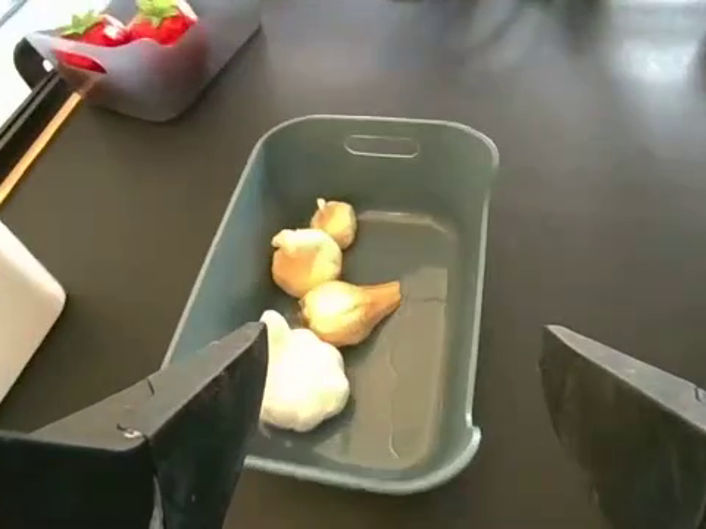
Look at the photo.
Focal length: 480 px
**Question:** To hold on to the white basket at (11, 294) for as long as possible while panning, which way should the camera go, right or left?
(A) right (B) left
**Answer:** (B) left

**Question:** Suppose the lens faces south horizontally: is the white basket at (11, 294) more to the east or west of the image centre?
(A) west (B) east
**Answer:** (B) east

